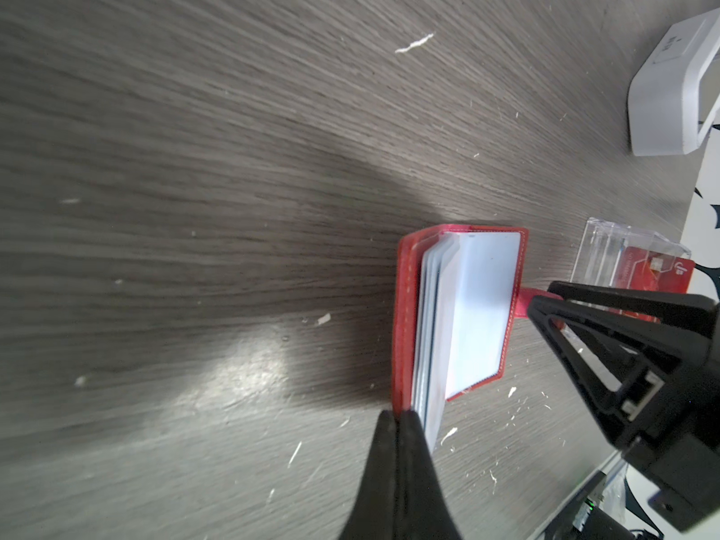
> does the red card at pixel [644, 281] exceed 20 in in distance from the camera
Nope.
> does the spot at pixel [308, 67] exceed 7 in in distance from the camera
Nope.
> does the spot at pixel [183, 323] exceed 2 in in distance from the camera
Yep.
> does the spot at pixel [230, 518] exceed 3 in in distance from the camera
Yep.
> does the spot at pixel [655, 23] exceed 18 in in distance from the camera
Nope.
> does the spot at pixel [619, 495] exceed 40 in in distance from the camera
Nope.
